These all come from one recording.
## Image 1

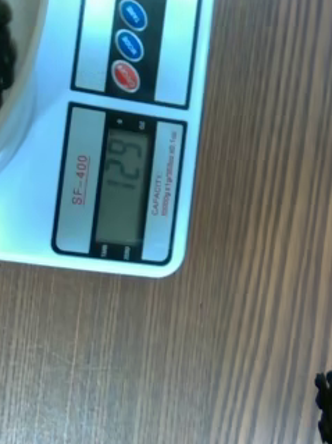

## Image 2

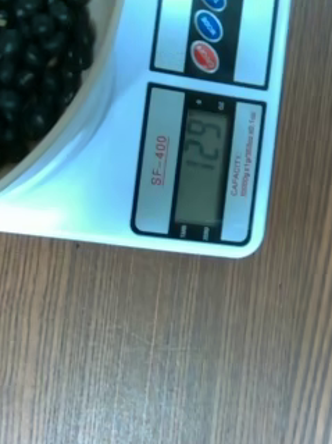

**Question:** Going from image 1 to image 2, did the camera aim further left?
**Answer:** yes

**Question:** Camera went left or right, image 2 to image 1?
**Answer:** right

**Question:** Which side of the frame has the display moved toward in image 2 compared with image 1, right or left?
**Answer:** right

